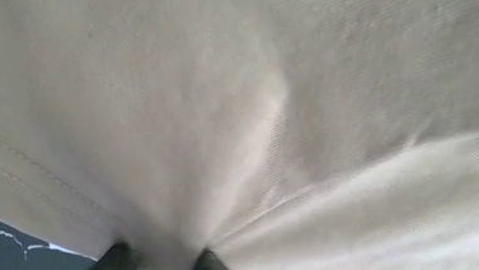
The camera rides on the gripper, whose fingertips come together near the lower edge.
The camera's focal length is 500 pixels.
The left-right offset of the tan cloth at 311,84 with respect to the end effector is 3.4 cm right.
Moving straight along its axis, the tool tip reaches the level of the tan cloth at 311,84 after 1.2 cm.
